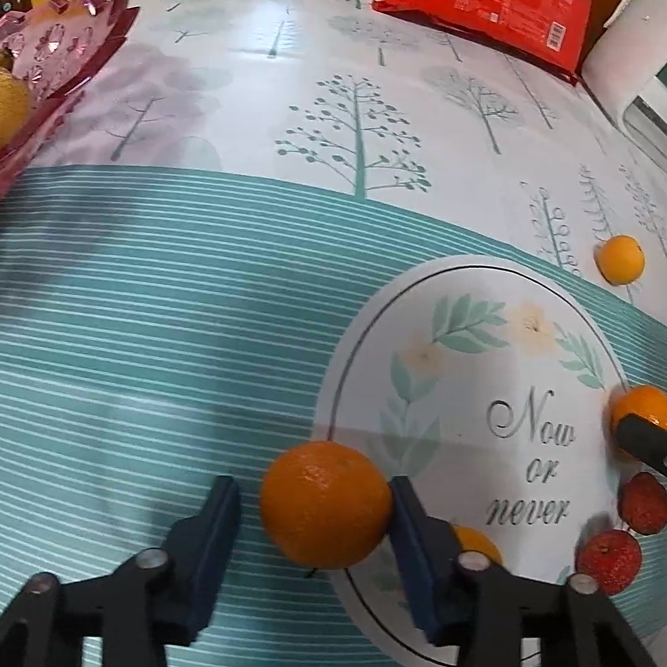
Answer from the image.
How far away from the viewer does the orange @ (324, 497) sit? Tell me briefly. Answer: Roughly 99 mm.
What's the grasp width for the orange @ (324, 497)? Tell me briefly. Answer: About 36 mm.
